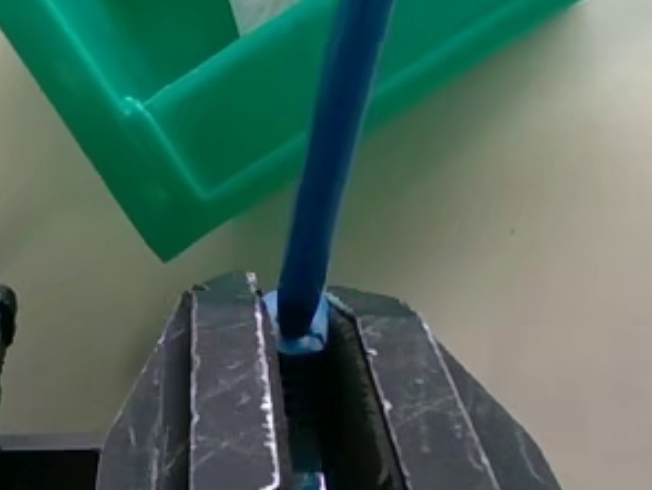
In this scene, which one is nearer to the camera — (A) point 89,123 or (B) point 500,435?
(B) point 500,435

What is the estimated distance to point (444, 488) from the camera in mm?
65

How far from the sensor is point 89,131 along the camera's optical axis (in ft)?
0.53

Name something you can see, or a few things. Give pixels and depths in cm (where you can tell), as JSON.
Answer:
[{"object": "blue cable", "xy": [353, 72]}, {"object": "bin", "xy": [103, 89], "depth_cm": 16.0}]

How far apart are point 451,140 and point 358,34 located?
0.395 feet

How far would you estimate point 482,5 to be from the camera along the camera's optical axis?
170mm

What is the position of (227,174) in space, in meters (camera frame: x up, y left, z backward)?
(0.014, 0.019, -0.169)

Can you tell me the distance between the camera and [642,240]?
0.17m

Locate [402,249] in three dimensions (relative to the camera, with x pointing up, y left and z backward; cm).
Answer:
(-0.1, -1.6, -18.8)

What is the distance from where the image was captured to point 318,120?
84mm

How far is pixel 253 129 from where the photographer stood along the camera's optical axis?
16.7 cm

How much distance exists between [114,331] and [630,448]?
0.365 ft

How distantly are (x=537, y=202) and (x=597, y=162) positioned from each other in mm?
14

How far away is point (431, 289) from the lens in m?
0.18

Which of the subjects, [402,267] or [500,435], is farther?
[402,267]

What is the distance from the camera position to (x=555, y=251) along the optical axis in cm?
17.7

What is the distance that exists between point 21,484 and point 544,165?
0.399 feet

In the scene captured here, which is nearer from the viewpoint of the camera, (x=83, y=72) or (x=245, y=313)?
(x=245, y=313)
